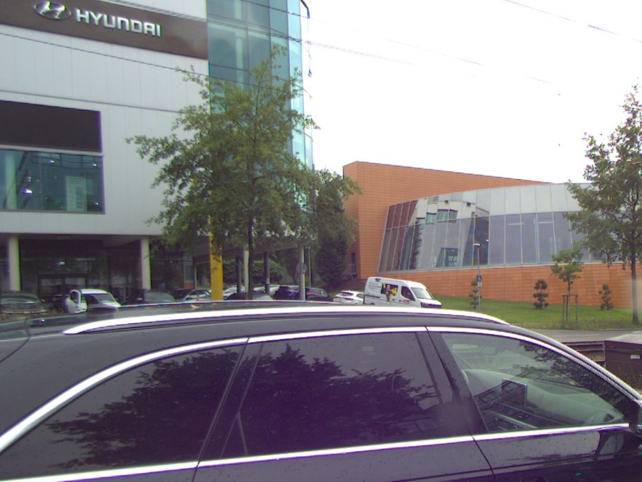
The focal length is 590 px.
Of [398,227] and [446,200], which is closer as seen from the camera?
[446,200]

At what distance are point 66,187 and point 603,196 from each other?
97.5 ft

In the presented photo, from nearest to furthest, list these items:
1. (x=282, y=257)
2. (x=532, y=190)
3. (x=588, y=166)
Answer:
1. (x=588, y=166)
2. (x=532, y=190)
3. (x=282, y=257)

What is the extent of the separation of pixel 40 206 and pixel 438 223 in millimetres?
41193

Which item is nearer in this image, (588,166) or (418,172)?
(588,166)

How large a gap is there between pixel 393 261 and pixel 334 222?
40074 millimetres

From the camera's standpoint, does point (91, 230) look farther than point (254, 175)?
Yes

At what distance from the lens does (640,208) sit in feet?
112

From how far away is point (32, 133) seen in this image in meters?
32.3

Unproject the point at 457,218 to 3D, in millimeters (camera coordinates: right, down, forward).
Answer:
(13103, -2160, 55670)

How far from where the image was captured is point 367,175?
64545 mm

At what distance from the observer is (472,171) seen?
7185 centimetres

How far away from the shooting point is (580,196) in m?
36.1

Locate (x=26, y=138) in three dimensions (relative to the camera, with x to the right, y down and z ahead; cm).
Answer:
(-1418, -471, 3218)

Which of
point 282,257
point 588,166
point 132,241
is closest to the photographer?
point 588,166

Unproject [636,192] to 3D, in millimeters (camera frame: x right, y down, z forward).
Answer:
(19810, -3014, 35133)

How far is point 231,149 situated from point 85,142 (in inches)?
382

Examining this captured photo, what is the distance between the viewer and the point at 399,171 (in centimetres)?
6656

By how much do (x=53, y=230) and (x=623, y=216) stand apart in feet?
114

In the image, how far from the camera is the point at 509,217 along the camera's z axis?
60.8 m

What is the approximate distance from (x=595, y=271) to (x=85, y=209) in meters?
40.1

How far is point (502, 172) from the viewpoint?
7424cm

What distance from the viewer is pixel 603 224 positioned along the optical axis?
3282 cm
